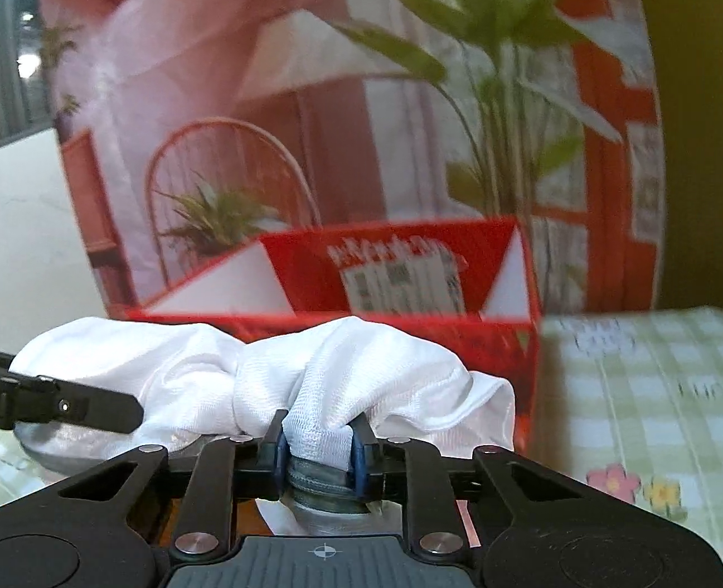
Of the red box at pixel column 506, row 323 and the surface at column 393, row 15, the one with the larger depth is the surface at column 393, row 15.
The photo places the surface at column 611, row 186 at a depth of 0.469 m.
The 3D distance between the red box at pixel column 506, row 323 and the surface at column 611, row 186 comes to 0.398 m.
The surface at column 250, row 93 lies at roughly 0.623 m from the camera.
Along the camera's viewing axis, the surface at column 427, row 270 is 0.462 m out.
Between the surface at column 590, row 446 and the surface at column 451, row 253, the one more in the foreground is the surface at column 590, row 446.
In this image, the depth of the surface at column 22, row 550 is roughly 0.038 m.
